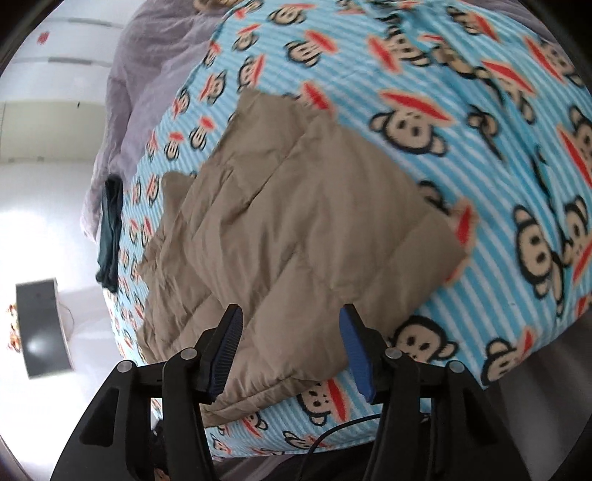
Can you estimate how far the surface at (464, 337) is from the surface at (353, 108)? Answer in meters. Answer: 0.273 m
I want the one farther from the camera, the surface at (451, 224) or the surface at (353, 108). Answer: the surface at (353, 108)
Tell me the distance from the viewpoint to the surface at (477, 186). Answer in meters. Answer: 0.156 m
